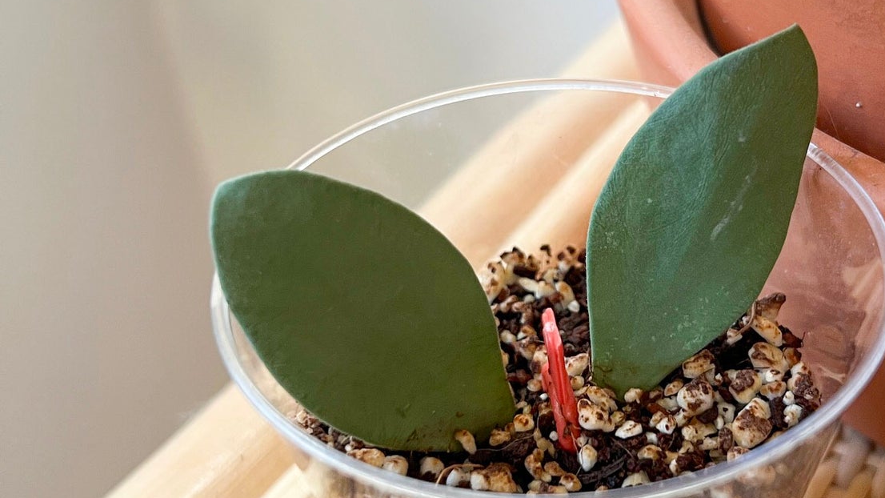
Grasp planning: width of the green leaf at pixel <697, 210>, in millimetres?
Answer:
27 mm
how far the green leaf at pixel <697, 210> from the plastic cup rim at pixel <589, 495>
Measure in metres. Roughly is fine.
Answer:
0.05 m
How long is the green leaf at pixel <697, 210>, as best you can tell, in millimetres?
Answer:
59 mm
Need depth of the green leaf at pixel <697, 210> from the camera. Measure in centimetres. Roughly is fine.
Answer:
31 cm
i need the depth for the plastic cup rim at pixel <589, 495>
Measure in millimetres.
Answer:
276 mm
